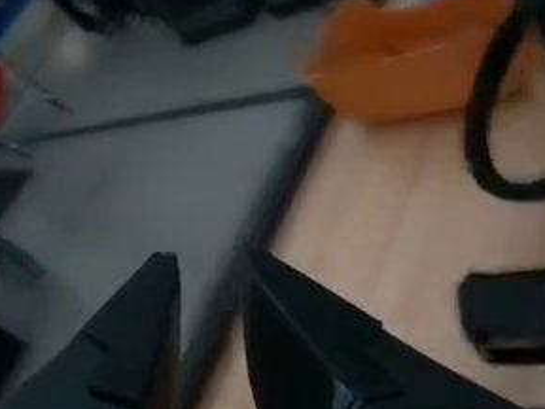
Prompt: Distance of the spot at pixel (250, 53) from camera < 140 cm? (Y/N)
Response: N

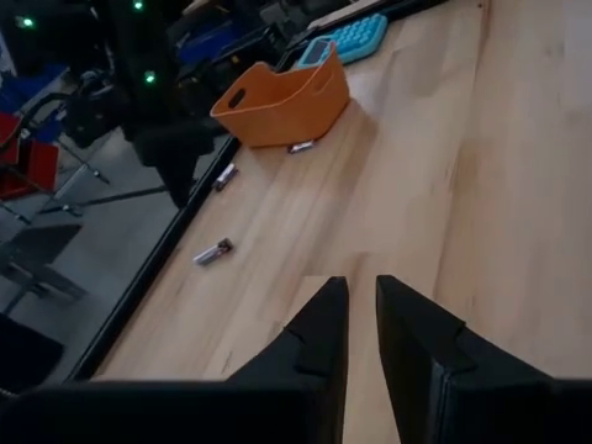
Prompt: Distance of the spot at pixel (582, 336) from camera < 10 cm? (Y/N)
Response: N

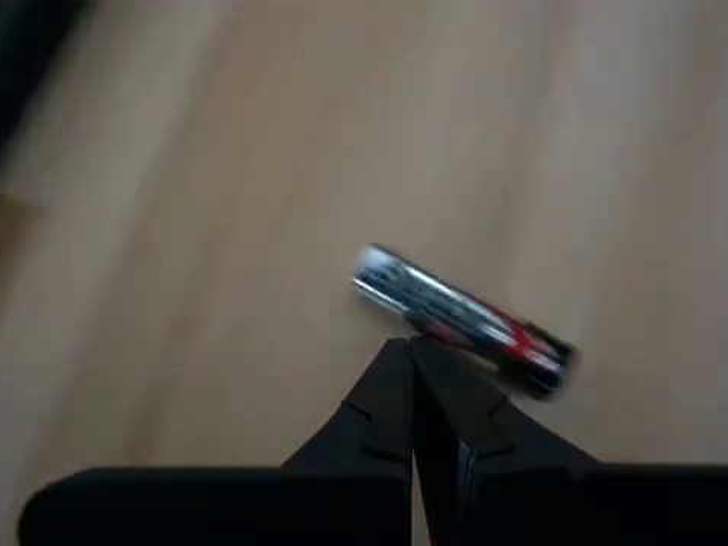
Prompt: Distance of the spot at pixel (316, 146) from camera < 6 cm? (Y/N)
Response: N

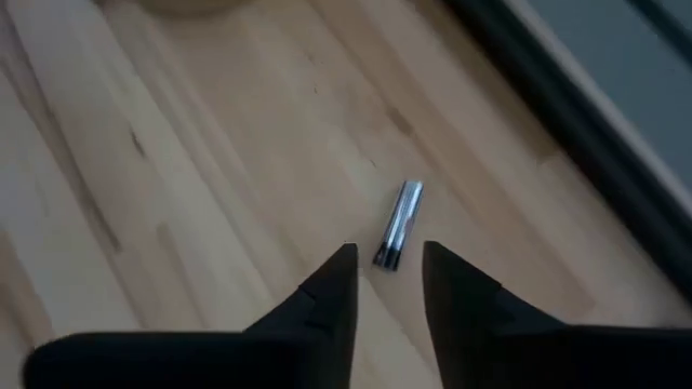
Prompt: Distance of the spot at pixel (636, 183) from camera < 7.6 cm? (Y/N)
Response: N

